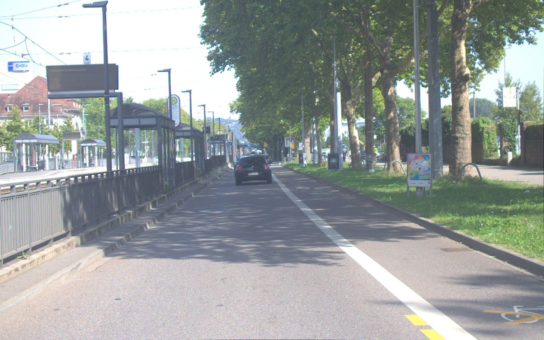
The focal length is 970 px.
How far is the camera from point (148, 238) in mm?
18608

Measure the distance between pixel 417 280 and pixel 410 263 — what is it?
1766mm

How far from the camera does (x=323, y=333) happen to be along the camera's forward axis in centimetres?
835

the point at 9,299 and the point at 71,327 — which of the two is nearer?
the point at 71,327

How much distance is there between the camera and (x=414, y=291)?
10576 millimetres

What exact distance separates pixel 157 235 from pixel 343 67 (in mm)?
42182

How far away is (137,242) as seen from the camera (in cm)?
1776

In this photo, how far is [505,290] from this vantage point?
10.5 meters

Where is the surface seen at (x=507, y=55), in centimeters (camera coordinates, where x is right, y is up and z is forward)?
(1504, 696, 6141)

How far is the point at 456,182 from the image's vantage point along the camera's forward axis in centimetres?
3114

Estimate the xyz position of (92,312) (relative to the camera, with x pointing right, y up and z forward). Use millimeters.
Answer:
(-1747, -1427, 9566)

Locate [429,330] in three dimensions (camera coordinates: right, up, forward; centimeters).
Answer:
(138, -141, 843)

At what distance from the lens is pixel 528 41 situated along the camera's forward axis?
49.6 m

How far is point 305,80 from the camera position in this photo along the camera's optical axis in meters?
72.1

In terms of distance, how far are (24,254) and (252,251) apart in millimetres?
4389

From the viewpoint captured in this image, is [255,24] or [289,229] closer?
[289,229]

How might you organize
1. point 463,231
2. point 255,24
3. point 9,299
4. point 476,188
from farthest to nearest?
point 255,24 → point 476,188 → point 463,231 → point 9,299

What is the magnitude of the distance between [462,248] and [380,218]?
638 cm

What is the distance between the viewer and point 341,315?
9.23 m

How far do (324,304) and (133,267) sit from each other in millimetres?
4301

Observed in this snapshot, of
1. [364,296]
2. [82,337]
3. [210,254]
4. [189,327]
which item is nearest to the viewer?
[82,337]

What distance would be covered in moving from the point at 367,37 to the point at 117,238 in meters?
34.1

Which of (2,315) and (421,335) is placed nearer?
(421,335)
